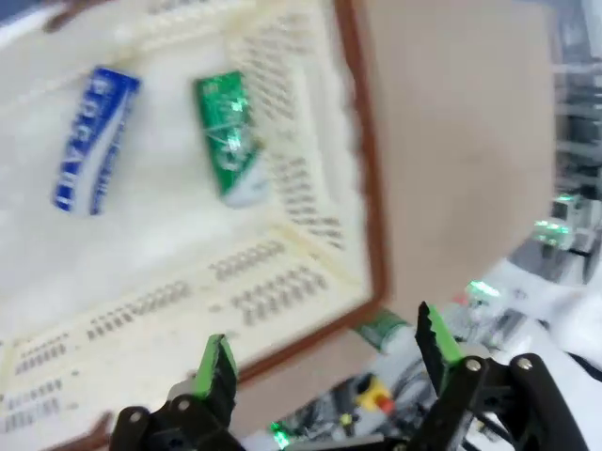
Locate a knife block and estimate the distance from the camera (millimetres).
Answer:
Knife block not found.
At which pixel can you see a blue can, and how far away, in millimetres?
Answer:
(94, 138), 246 millimeters
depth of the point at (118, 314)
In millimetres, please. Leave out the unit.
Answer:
315
